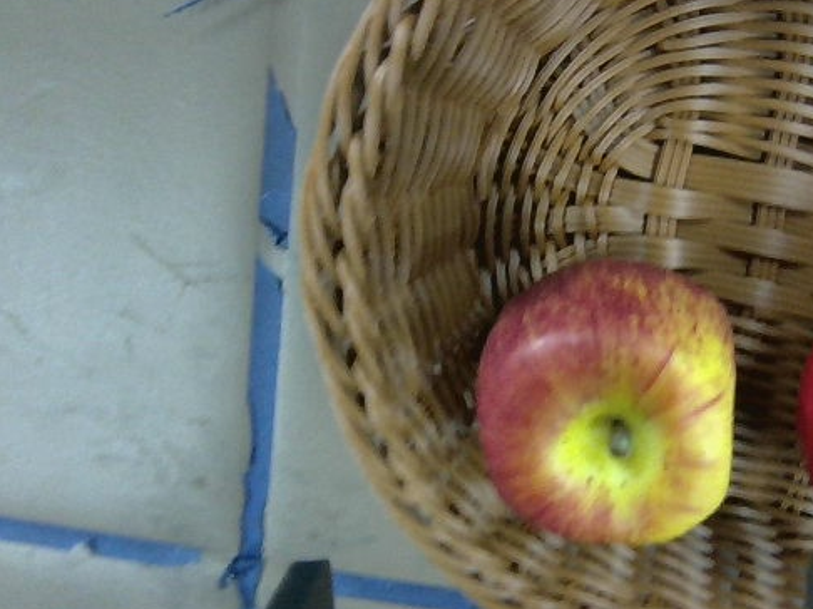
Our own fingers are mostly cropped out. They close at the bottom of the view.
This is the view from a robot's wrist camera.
vertical TCP jog to the apple located at <608, 363> in wrist frame - up by 4.1 cm
the apple located at <608, 363> sideways distance from gripper - right by 1.1 cm
